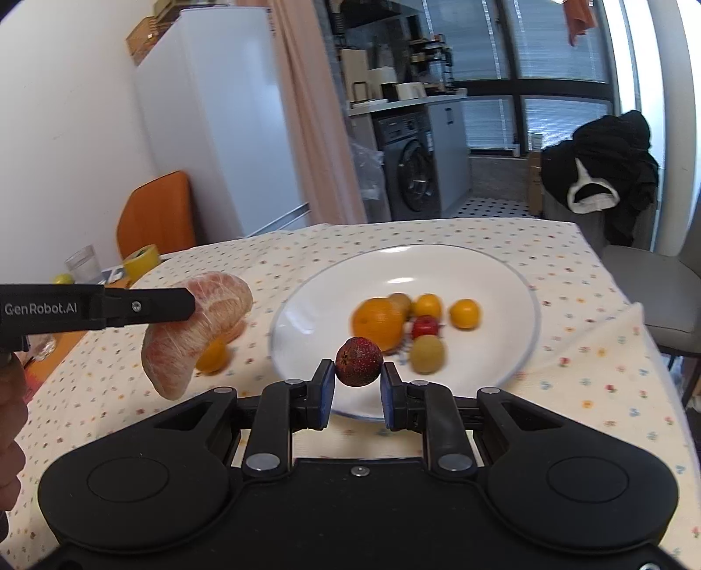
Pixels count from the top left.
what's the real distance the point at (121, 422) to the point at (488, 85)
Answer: Measured point to point, the point at (121, 422) and the point at (488, 85) are 284.9 cm apart.
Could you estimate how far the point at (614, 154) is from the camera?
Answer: The point at (614, 154) has a depth from the camera of 70.2 cm.
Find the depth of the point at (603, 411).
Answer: The distance from the camera to the point at (603, 411) is 16.0 cm.
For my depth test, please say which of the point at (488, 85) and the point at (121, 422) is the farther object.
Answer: In terms of distance to the camera, between the point at (488, 85) and the point at (121, 422) the larger belongs to the point at (488, 85).
